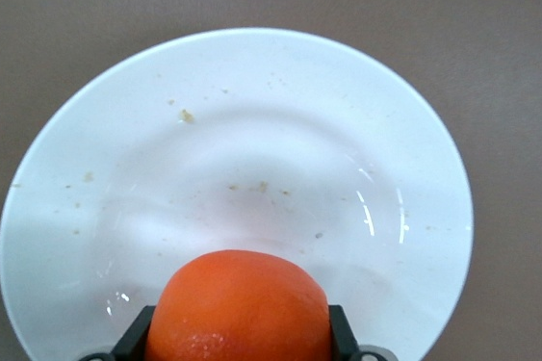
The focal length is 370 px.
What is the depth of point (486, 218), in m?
0.212
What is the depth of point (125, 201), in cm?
17.9
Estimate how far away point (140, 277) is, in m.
0.191
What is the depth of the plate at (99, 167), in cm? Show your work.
Actual span ≈ 20.9 cm
Opposite edges: (5, 204), (470, 197)
Apparent span = √((470 − 5)² + (204 − 197)²) = 465 px
Distance from the camera = focal length × actual span ÷ apparent span = 370 × 20.9 ÷ 465 = 16.6 cm
